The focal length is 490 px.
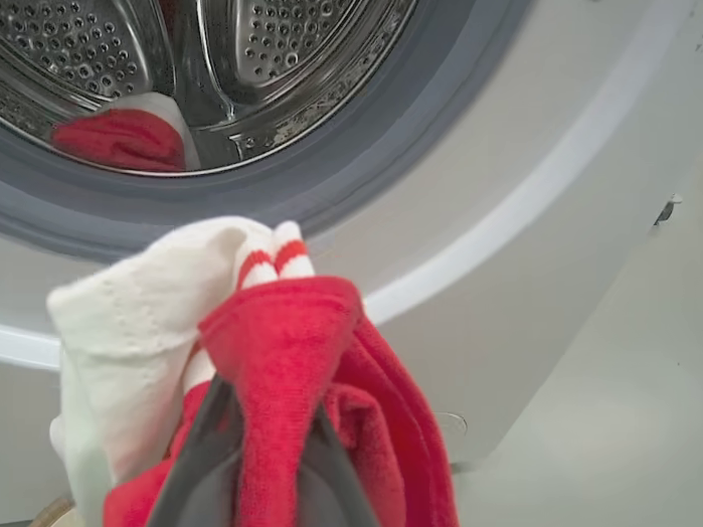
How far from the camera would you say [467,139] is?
267 millimetres

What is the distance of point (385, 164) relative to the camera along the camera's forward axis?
0.843ft

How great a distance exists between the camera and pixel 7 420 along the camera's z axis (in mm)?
270

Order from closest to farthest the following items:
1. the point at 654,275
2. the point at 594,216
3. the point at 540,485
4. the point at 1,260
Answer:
the point at 1,260
the point at 594,216
the point at 540,485
the point at 654,275

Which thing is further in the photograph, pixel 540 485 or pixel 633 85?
pixel 540 485

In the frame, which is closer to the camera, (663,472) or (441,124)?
(441,124)

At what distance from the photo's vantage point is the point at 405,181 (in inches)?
10.70

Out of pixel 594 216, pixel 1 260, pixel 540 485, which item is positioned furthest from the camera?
pixel 540 485

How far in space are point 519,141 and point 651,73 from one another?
0.060 meters

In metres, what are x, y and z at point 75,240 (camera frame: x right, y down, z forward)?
(-0.140, -0.012, 0.233)

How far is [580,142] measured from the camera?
276mm

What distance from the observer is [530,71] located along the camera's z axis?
253mm

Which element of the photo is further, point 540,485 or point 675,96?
point 540,485

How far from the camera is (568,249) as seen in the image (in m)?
0.316

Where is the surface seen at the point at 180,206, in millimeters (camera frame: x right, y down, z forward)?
(-92, -30, 258)

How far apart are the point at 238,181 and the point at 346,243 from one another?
7.0cm

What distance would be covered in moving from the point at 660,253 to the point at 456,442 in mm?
657

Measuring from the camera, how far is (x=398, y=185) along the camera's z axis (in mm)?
272

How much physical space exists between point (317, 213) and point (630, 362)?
59.1cm

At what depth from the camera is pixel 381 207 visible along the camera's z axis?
0.276 meters

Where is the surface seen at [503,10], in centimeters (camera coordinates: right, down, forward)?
(6.2, -10.5, 22.8)

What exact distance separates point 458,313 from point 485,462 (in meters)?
0.276

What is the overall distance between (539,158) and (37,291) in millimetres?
279
